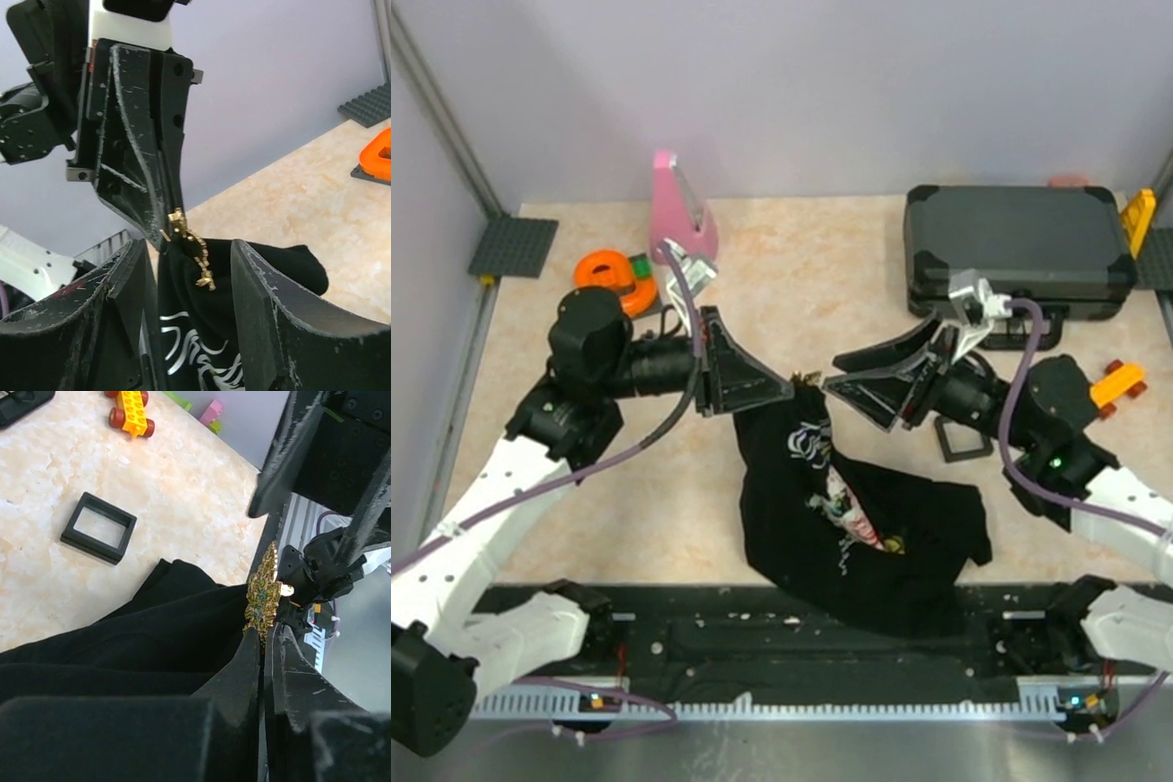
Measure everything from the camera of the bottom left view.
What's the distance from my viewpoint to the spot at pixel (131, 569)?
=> 20.0 inches
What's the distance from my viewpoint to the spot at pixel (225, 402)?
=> 30.0 inches
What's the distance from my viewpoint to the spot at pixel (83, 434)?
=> 22.5 inches
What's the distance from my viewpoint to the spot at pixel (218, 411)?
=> 29.6 inches
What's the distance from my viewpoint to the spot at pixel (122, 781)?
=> 1.2 inches
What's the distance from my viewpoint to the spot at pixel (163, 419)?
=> 26.6 inches
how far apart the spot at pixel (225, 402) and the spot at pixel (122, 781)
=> 32.5 inches
